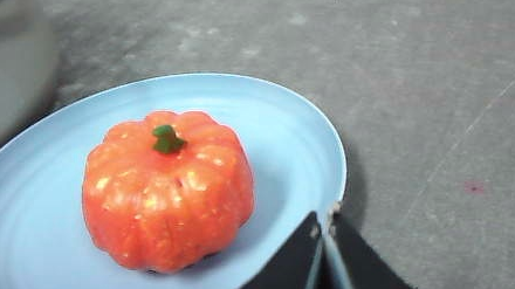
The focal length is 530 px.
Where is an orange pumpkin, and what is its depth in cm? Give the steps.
Position in the image: (167, 178)
Edges: (84, 218), (247, 163)
Size in pixels = √((247 - 84)² + (218 - 163)²) = 172 px
Real size ≈ 7.6 cm
Depth = focal length × real size / size in pixels = 530 × 7.6 / 172 = 23.4 cm
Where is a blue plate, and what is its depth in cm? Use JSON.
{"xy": [27, 276], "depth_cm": 25.5}
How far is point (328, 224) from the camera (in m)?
0.124
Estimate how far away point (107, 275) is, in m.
0.256
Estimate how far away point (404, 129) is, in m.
0.335
